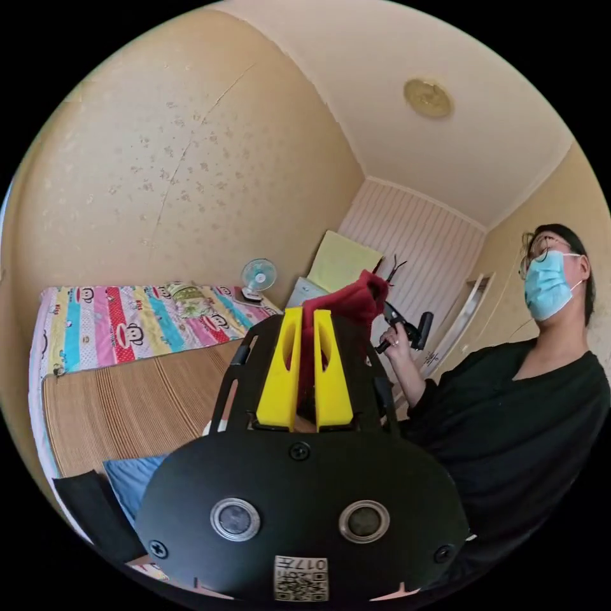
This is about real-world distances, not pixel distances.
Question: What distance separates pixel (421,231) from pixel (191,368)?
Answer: approx 117.1 in

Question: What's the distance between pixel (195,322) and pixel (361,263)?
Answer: Close to 79.4 in.

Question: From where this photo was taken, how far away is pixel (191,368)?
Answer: Roughly 28.0 in from the viewpoint.

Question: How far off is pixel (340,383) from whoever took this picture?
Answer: Maybe 2.9 in.

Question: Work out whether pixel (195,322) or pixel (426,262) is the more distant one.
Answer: The farther one is pixel (426,262).

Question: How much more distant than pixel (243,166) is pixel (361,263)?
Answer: by 48.0 in

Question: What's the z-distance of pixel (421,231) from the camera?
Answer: Pixel (421,231) sits about 84.1 in away.

